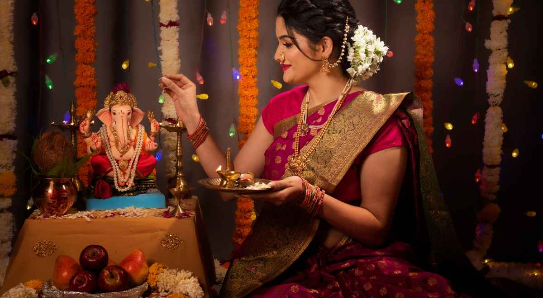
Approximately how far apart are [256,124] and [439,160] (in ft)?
5.68

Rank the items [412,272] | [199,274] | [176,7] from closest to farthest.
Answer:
[412,272] → [199,274] → [176,7]

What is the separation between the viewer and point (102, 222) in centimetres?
236

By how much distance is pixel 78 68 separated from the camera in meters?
3.33

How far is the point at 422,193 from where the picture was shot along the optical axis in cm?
218

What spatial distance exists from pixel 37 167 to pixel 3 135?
116 cm

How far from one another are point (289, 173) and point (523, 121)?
2.32 m

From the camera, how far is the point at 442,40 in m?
3.69

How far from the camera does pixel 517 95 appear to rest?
3.76m

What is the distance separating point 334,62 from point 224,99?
137 cm

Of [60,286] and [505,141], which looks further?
[505,141]

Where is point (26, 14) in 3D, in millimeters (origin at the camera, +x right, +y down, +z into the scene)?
(-1564, -857, 3350)

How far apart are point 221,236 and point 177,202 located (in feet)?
4.18

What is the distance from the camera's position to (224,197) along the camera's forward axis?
8.35ft

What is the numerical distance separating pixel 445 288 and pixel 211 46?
89.1 inches

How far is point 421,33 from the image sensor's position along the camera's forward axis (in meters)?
3.57

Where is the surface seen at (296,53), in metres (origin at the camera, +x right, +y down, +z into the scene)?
(0.11, -0.42, 2.31)

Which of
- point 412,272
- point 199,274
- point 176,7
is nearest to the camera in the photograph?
point 412,272

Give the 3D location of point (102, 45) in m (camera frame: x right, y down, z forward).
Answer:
(-1.10, -0.67, 3.42)

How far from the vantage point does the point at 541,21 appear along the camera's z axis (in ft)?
12.1

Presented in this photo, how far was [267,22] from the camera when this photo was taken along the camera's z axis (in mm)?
3568

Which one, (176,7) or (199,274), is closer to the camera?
(199,274)

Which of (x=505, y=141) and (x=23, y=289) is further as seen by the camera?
(x=505, y=141)
